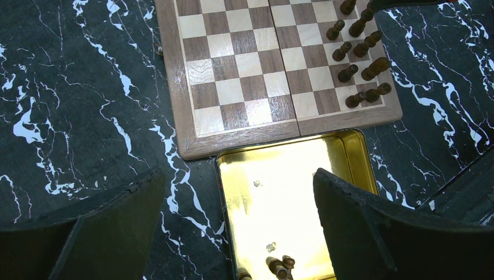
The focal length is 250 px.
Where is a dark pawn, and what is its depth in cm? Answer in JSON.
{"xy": [333, 32], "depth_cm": 32.0}
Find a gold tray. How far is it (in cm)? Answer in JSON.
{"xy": [266, 171], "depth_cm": 31.2}
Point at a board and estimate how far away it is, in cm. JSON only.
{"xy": [258, 91], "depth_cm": 30.6}
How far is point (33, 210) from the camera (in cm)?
28.1
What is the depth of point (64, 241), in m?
0.064
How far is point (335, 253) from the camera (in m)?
0.113
